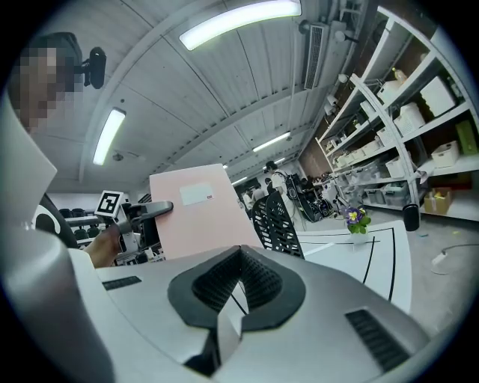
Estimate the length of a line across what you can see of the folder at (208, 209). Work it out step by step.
Real span ≈ 23.0 cm
Opposite edges: (155, 219), (239, 204)
Span in pixels = √((239 − 155)² + (219 − 204)²) = 85 px
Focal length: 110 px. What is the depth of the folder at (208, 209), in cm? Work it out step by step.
Distance from the camera = focal length × real span / span in pixels = 110 × 23.0 / 85 = 29.8 cm
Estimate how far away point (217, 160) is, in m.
4.068
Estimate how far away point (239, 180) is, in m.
5.013
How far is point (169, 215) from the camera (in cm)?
25.6
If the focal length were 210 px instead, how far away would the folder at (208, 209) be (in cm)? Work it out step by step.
Distance from the camera = focal length × real span / span in pixels = 210 × 23.0 / 85 = 56.8 cm
